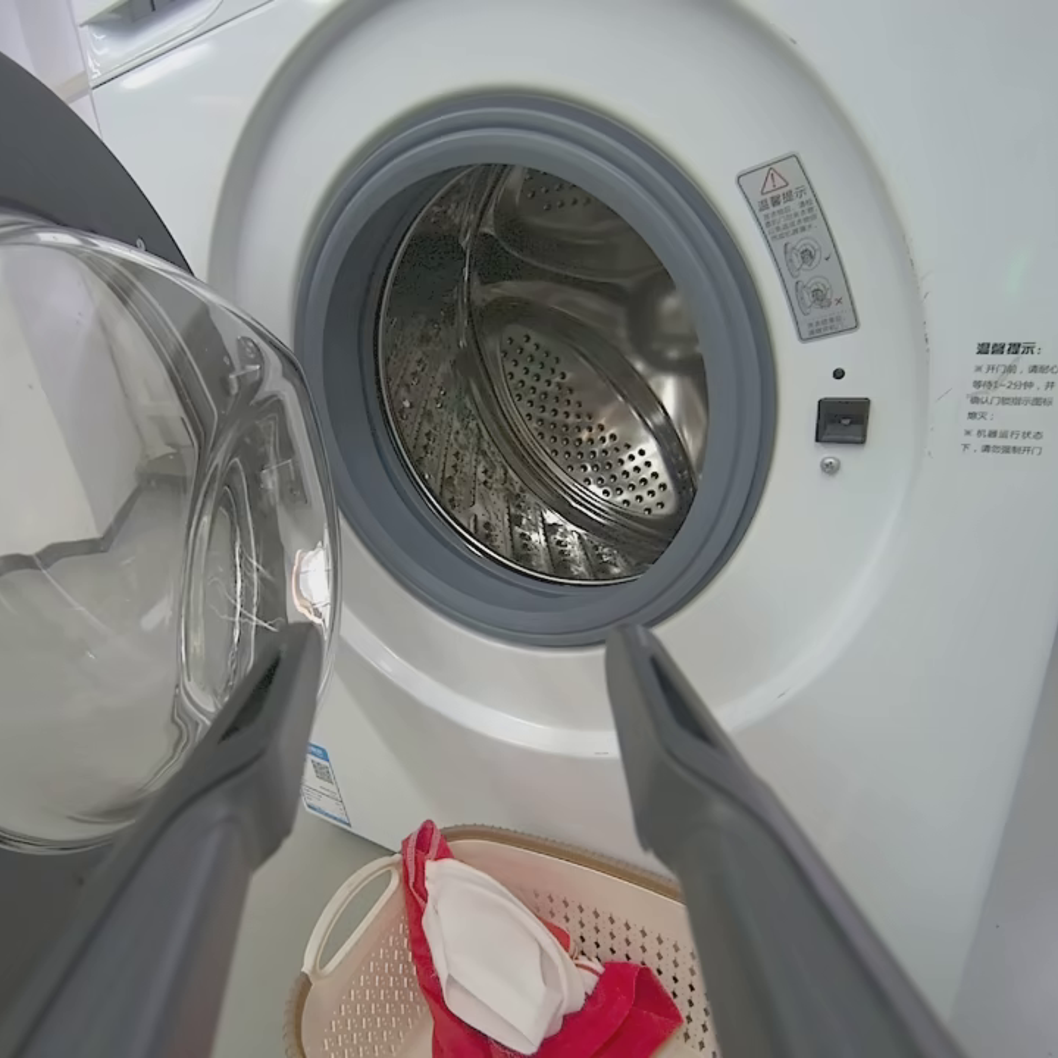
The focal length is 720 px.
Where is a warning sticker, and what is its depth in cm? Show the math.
Pixel: (776, 188)
Opposite edges: (767, 163), (835, 334)
Span in the image = sqrt((835 - 767)^2 + (334 - 163)^2) = 184 px
True span: about 8.0 cm
Distance from the camera = focal length * true span / span in the image = 720 * 8.0 / 184 = 31.3 cm
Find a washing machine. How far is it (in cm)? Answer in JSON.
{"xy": [679, 259], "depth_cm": 34.0}
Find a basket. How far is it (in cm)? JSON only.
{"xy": [359, 1008], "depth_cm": 48.3}
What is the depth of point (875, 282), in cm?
30.1
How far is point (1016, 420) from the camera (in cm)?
27.8
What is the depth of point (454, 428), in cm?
72.4
